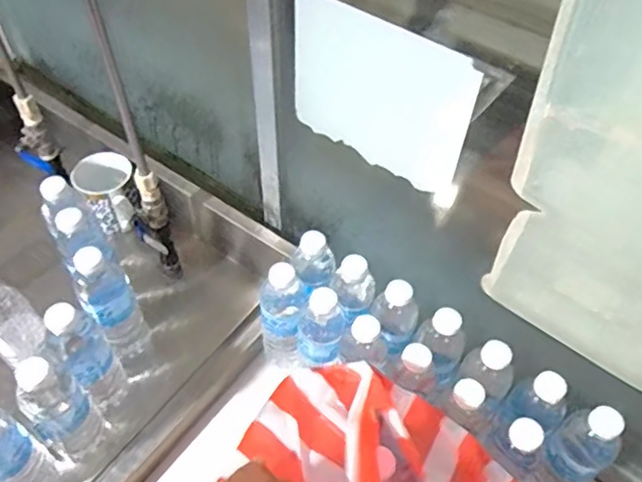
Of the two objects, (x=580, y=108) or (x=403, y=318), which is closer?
(x=580, y=108)

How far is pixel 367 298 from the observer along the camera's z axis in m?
0.727

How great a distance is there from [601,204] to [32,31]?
1.044 m

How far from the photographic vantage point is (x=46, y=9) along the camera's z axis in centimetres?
109.2

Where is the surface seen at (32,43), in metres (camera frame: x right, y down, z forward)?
(-0.543, -0.371, 1.109)

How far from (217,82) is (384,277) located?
0.346 metres

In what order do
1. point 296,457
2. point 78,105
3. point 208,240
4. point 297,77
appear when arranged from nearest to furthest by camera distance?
point 296,457
point 297,77
point 208,240
point 78,105

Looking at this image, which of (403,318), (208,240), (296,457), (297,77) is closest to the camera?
(296,457)

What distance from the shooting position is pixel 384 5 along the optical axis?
80.0cm

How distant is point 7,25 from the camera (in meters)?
1.068

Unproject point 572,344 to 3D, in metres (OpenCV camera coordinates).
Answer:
(0.269, 0.111, 0.631)

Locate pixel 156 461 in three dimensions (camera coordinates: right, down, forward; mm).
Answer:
(-206, 277, 742)

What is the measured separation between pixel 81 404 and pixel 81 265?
0.493ft

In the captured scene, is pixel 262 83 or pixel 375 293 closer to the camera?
pixel 262 83

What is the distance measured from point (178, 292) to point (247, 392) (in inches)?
7.60

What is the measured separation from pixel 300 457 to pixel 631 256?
1.115 feet

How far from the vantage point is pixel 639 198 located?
47.5 centimetres

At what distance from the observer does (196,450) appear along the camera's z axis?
2.527 feet

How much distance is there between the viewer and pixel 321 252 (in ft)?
2.403

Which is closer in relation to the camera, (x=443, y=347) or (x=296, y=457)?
(x=296, y=457)

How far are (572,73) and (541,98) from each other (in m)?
0.036

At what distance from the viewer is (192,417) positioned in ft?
2.538

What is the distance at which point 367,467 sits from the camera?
0.467m
